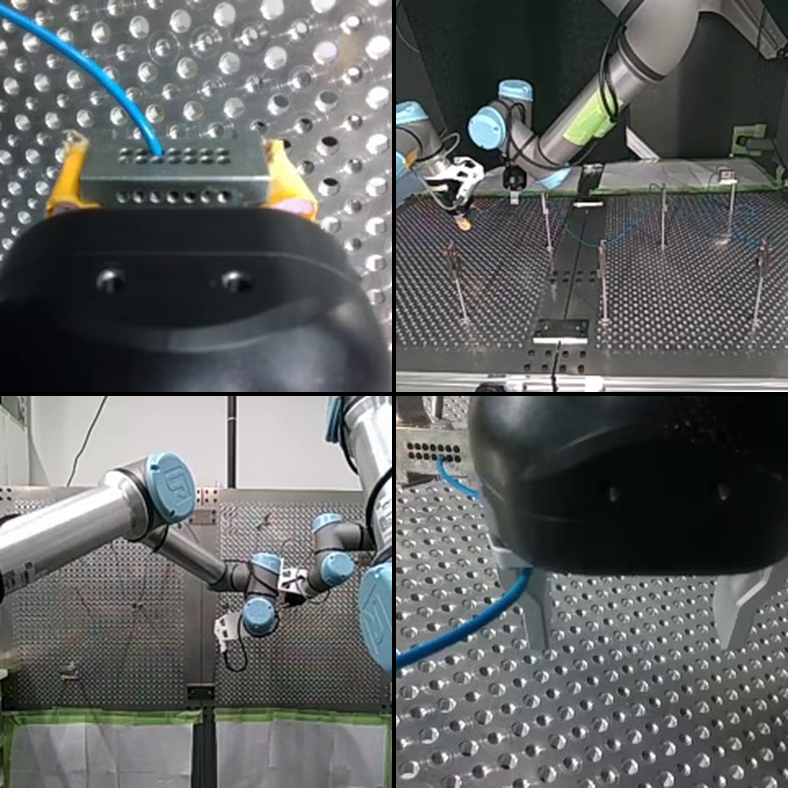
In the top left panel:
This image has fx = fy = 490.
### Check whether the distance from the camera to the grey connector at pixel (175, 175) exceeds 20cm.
No

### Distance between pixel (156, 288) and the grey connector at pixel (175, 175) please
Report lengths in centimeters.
About 5.3cm, straight-line.

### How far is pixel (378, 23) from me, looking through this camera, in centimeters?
Pixel (378, 23) sits about 19.7cm away.

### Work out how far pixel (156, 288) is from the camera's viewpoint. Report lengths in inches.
It's roughly 2.9in from the lens.

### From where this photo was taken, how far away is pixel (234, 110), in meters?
Somewhere near 0.228m.

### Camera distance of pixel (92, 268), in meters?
Close to 0.077m.

